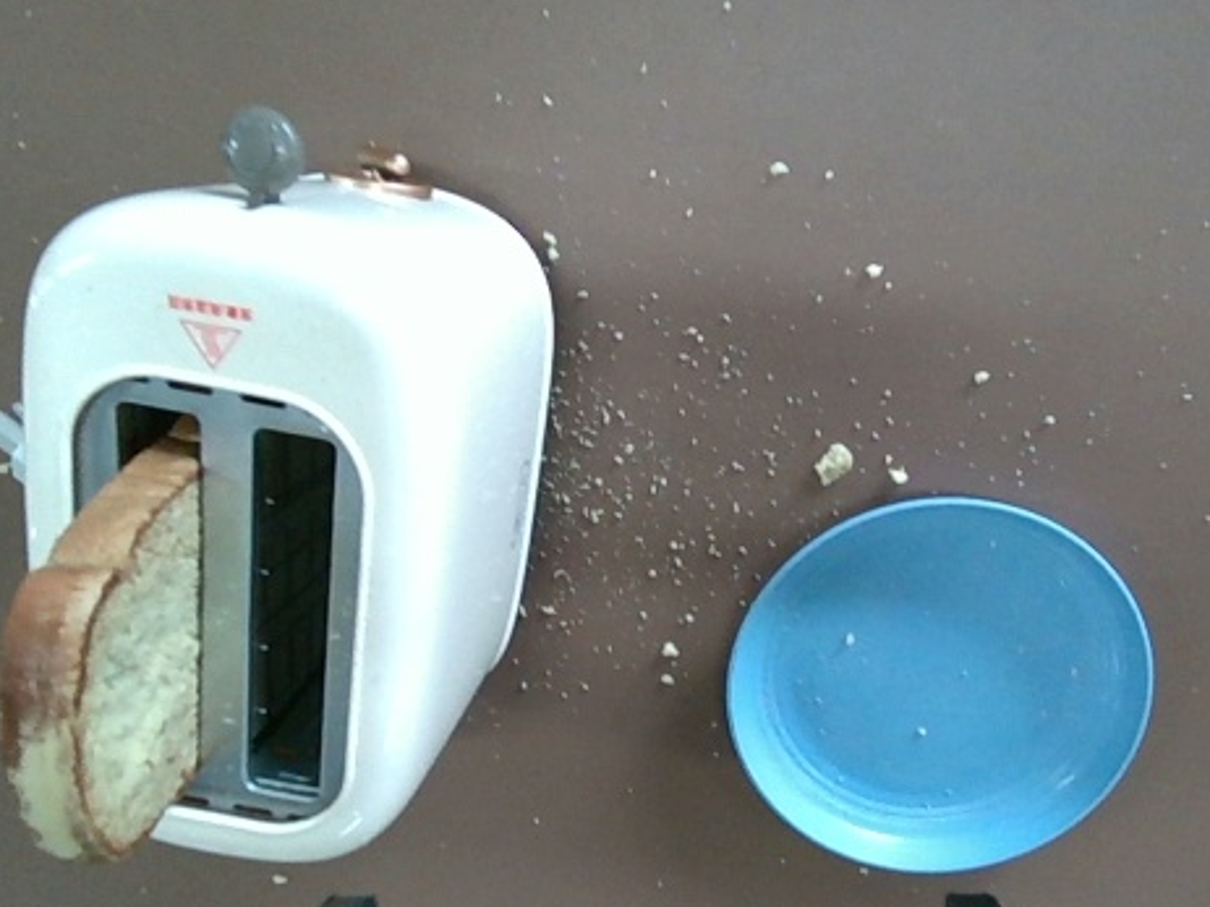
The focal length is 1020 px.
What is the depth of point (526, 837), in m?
0.54
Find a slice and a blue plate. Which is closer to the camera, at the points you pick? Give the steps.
Slice: at (100, 659), depth ~ 26.4 cm
Blue plate: at (942, 686), depth ~ 49.1 cm
Depths: 26.4 < 49.1
Closer: slice
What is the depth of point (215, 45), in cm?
40.7
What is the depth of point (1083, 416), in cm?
44.8
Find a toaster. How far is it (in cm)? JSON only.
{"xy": [348, 338], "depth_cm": 28.5}
